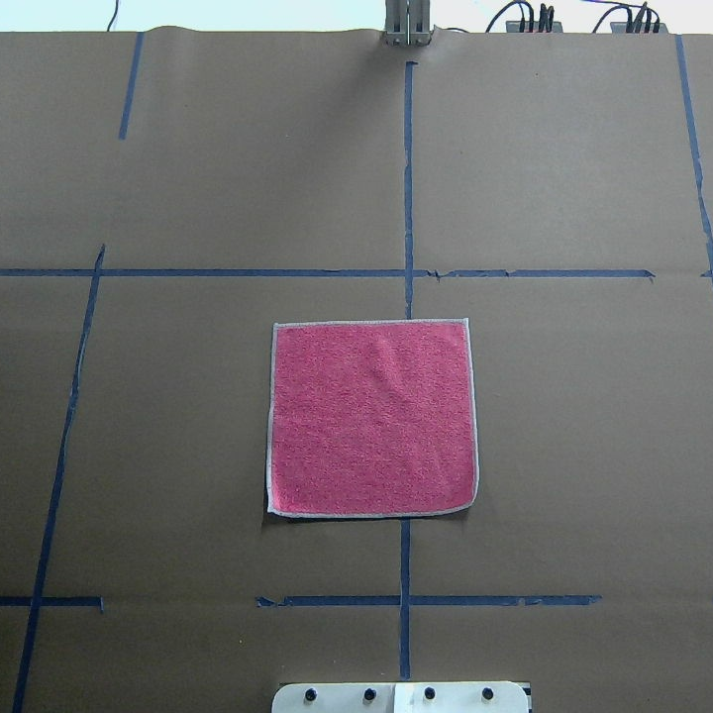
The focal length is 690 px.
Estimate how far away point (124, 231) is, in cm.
91.6
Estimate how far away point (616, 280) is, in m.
0.896
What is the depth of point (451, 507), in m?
0.788
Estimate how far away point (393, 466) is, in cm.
80.4
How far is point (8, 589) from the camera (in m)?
0.755
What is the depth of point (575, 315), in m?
0.881
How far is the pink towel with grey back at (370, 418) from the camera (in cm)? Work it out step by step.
Opposite edges: (368, 321), (373, 516)
Real size ≈ 23.9 cm
Size in the image = √((373 − 368)² + (516 − 321)²) = 195 px
Distance = focal length × real size ÷ size in the image = 690 × 23.9 ÷ 195 = 84.6 cm
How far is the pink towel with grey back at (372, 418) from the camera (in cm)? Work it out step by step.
Opposite edges: (268, 420), (475, 415)
Real size ≈ 24.7 cm
Size in the image = √((475 − 268)² + (420 − 415)²) = 207 px
Distance = focal length × real size ÷ size in the image = 690 × 24.7 ÷ 207 = 82.3 cm
